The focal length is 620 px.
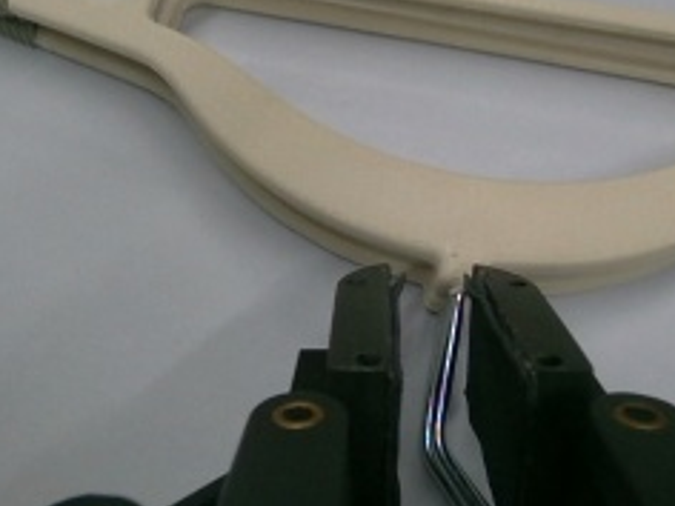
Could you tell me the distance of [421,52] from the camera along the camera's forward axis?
15.3 centimetres

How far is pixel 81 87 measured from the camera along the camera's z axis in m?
0.14

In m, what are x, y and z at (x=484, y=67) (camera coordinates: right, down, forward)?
(0.036, -0.045, 0.152)

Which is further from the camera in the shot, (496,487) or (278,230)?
(278,230)

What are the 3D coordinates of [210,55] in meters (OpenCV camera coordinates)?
(-0.027, -0.043, 0.138)

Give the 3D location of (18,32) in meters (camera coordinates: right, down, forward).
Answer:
(-0.073, -0.050, 0.148)

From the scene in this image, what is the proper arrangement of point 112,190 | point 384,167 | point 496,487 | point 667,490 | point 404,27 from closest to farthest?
point 667,490, point 496,487, point 384,167, point 112,190, point 404,27

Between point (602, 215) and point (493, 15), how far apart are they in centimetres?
5.9

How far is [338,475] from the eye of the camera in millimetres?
59

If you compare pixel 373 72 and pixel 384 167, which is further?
pixel 373 72

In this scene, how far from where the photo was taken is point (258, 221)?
0.425 feet

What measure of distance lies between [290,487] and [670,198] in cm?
10.1

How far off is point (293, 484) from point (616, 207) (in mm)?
92

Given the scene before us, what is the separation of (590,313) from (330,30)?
0.09 meters

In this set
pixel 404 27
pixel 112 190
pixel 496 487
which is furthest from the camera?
pixel 404 27

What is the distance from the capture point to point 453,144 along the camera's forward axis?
0.460 feet

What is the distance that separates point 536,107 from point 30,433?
0.13 m

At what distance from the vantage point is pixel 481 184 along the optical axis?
10.7 centimetres

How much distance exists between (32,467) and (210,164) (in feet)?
0.22

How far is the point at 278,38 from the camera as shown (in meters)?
0.15

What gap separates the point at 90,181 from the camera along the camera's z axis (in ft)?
0.44

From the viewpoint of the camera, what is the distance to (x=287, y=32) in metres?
0.15

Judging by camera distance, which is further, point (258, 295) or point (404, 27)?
point (404, 27)
